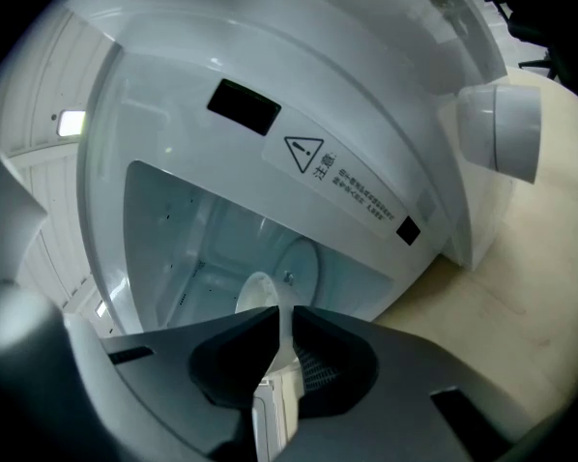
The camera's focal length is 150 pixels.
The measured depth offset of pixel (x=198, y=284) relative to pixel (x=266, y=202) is 10 inches.
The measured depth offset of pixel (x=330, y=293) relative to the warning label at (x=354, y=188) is 4 inches.
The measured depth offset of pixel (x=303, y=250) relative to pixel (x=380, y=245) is 7 inches.
